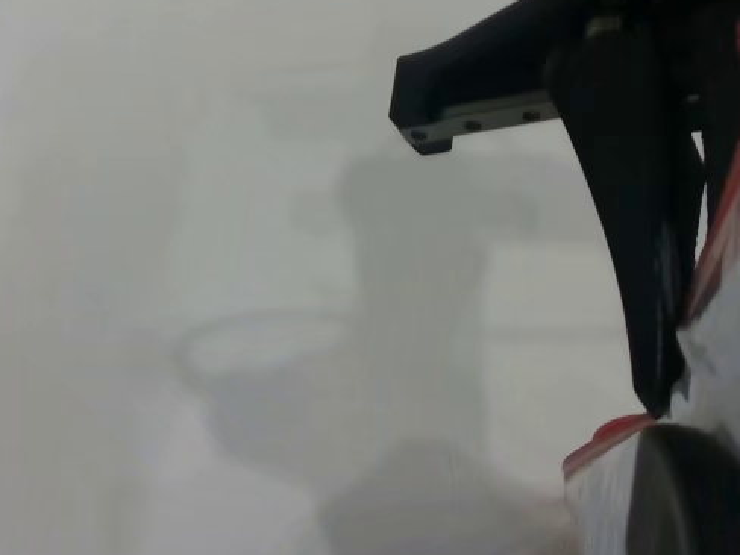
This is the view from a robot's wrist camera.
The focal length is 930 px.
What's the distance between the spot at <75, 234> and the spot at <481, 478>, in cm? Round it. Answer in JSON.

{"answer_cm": 19}

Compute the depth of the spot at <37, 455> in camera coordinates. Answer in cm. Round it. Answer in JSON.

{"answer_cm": 33}

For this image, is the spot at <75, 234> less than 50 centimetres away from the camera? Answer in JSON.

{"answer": true}

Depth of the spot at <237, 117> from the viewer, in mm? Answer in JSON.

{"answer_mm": 436}

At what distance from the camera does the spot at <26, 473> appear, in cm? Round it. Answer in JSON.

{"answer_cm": 33}

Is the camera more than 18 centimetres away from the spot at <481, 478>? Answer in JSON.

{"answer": true}

